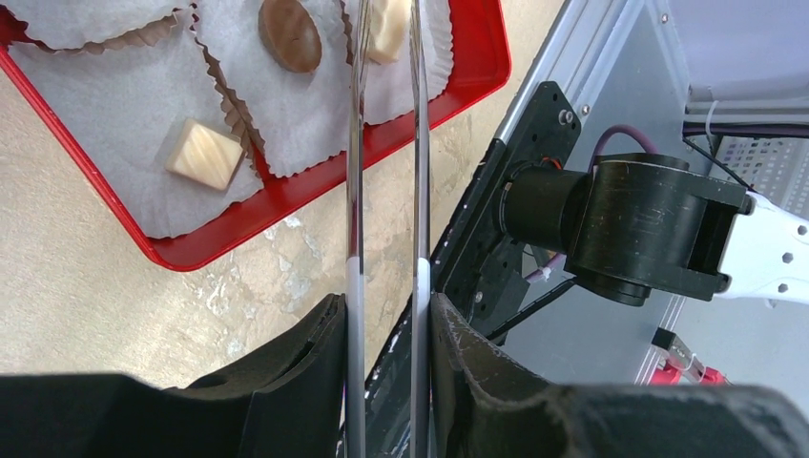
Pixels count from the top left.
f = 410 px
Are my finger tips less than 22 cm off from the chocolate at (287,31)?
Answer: yes
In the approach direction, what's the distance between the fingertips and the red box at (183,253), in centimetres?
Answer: roughly 2.1 cm
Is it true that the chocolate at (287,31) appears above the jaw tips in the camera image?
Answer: yes
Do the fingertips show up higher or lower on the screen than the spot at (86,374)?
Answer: higher
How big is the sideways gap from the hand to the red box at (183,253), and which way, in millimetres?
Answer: 82 mm left
